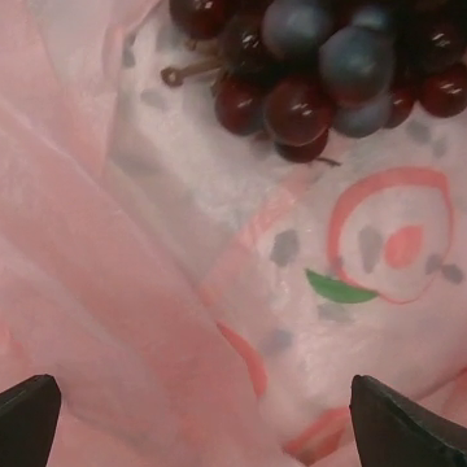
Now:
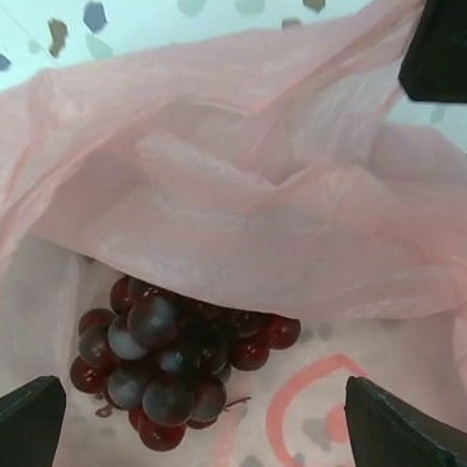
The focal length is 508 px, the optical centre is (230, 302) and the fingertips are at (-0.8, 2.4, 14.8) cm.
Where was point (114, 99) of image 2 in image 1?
out of view
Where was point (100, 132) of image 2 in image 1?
out of view
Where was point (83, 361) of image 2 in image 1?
out of view
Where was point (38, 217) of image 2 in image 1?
out of view
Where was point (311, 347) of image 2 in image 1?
[421, 150]
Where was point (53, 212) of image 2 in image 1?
out of view
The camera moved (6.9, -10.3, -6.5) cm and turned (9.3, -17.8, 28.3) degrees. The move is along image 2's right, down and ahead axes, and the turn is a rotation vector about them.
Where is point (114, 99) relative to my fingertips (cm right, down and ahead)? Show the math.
Match in image 1: out of view, so can't triangulate
Depth by eye ≈ 16.3 cm
Right of the camera = (x − centre x) × depth ÷ focal length = (114 − 230) × 16.3 ÷ 508 = -3.7 cm
Down from the camera = (y − centre y) × depth ÷ focal length = (99 − 302) × 16.3 ÷ 508 = -6.5 cm
From the fingertips = (right, down, depth) − fingertips = (-3.7, -6.5, 16.3) − (-0.8, 2.4, 14.8) = (-2.9, -8.9, 1.5) cm
Between the fingers? no
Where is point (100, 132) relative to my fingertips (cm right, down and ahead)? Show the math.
Match in image 1: out of view, so can't triangulate
Depth by eye ≈ 16.0 cm
Right of the camera = (x − centre x) × depth ÷ focal length = (100 − 230) × 16.0 ÷ 508 = -4.1 cm
Down from the camera = (y − centre y) × depth ÷ focal length = (132 − 302) × 16.0 ÷ 508 = -5.4 cm
From the fingertips = (right, down, depth) − fingertips = (-4.1, -5.4, 16.0) − (-0.8, 2.4, 14.8) = (-3.3, -7.8, 1.2) cm
Between the fingers? no
